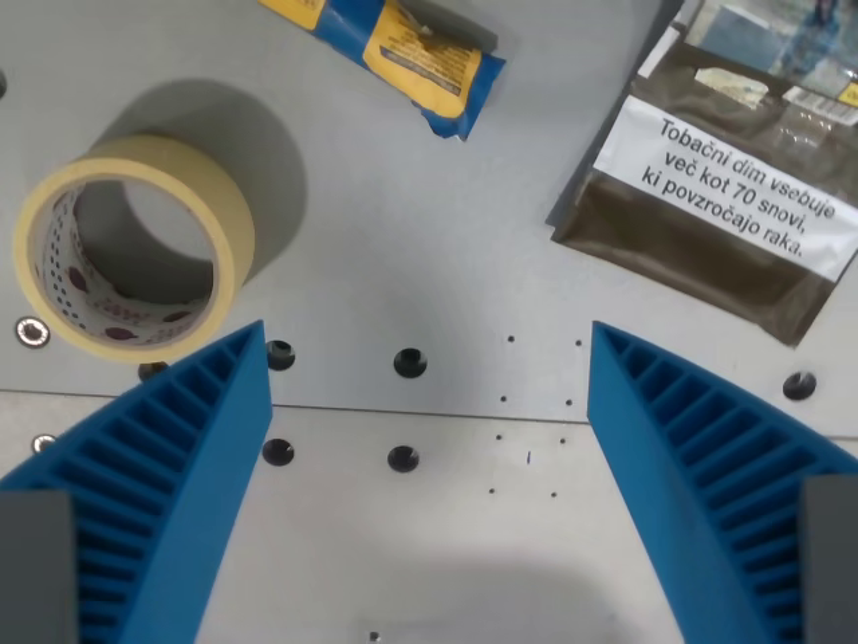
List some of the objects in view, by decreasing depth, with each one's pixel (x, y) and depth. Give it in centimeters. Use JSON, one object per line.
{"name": "brown tobacco pouch", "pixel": [708, 184], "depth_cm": 38.8}
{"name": "beige masking tape roll", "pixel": [75, 301], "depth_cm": 38.1}
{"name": "blue yellow snack wrapper", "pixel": [451, 83], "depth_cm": 34.6}

